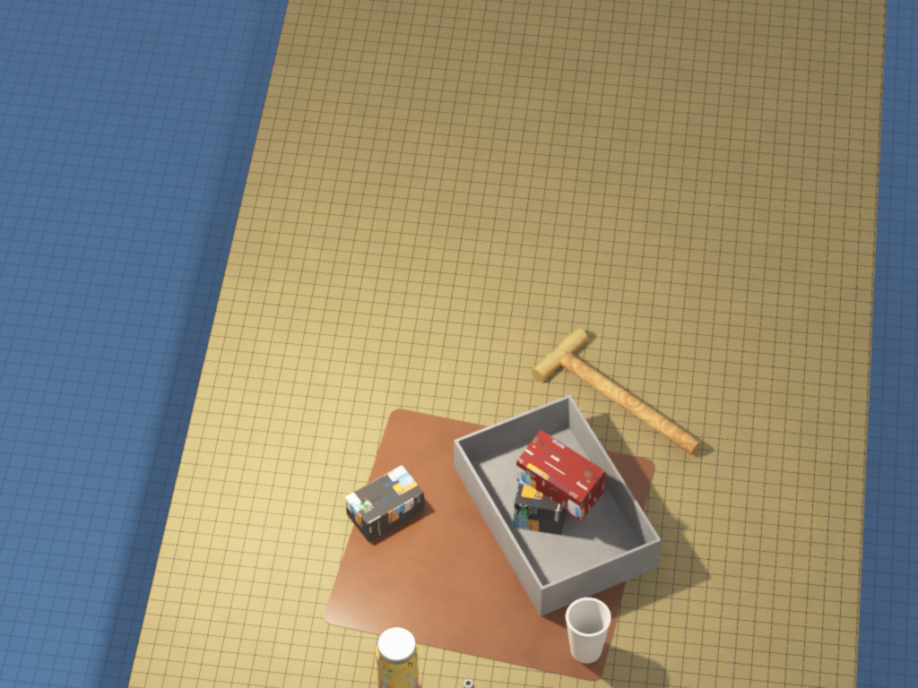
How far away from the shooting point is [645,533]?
4036mm

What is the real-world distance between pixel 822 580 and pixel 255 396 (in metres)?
0.941

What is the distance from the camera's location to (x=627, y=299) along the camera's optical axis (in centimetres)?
436.5

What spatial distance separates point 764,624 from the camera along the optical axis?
13.084ft

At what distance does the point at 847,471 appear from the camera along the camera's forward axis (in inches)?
163.61

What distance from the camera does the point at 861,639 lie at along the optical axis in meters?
4.760

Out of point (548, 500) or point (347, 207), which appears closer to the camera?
point (548, 500)

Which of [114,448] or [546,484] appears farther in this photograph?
[114,448]

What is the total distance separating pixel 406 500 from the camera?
4.066 m

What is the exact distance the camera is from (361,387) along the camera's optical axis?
4259 millimetres

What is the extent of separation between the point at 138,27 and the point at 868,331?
2.024 metres

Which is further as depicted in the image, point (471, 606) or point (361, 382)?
point (361, 382)

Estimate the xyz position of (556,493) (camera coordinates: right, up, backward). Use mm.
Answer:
(146, -224, -4009)

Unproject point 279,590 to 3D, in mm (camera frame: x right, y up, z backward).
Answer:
(-271, -373, -4028)

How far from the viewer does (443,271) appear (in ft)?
14.441

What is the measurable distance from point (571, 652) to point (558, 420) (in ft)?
1.345

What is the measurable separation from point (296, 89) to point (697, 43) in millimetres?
712

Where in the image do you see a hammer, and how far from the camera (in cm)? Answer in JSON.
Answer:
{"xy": [610, 389], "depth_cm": 422.5}
